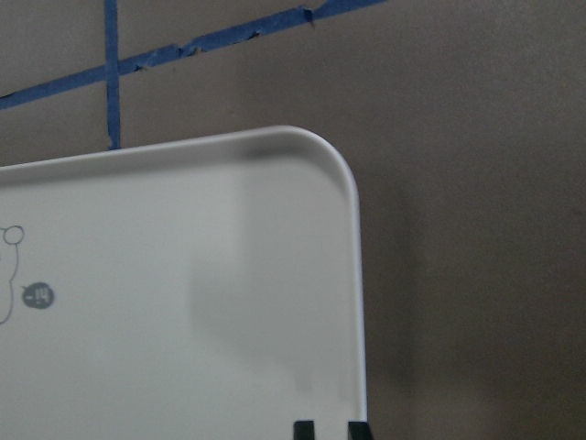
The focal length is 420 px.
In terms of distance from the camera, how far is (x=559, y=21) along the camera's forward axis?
17.1 cm

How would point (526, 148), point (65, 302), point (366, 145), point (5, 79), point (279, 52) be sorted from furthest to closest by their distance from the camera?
point (5, 79), point (65, 302), point (279, 52), point (366, 145), point (526, 148)

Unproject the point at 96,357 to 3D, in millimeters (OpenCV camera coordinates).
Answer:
(-113, 80, 242)

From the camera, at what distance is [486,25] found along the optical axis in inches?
7.15

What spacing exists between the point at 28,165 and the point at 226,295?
0.160 m

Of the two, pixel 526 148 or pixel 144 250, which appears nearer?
pixel 526 148

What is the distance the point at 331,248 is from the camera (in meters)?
0.196

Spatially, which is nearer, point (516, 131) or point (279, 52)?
point (516, 131)

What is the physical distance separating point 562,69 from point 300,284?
14.3 centimetres

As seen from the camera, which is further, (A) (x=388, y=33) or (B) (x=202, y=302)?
(B) (x=202, y=302)

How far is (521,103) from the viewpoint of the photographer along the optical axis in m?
0.174

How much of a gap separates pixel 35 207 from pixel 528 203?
27.8cm

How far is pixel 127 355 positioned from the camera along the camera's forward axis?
23.5cm

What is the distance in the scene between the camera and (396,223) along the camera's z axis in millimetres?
188

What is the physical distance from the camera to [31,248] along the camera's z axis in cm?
26.8

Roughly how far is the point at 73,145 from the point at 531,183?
0.837ft

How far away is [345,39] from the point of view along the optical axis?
20.5 cm

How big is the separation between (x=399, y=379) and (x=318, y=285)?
0.053 metres

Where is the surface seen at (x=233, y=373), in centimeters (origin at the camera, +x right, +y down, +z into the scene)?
(-3.0, 7.7, 21.0)

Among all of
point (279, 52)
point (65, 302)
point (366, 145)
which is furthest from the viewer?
point (65, 302)

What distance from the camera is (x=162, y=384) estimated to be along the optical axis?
0.737 ft

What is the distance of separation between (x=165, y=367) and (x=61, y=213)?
0.384 feet

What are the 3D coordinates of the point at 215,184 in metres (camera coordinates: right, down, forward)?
(-0.041, -0.018, 0.222)
